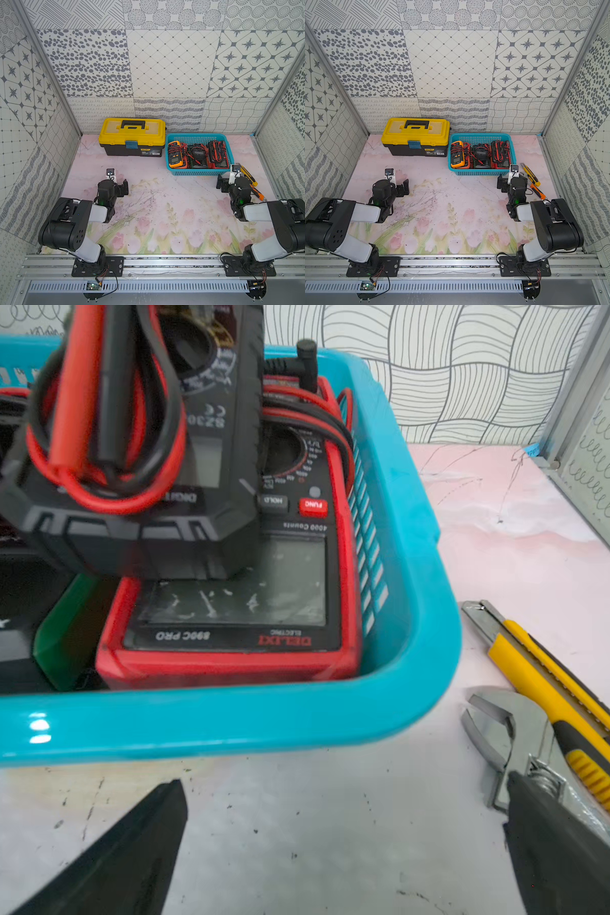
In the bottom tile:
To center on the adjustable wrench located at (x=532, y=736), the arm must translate right.
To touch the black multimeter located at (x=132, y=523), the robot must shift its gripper six centimetres to the left, seven centimetres up and three centimetres forward.
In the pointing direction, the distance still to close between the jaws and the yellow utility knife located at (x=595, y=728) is seven centimetres.
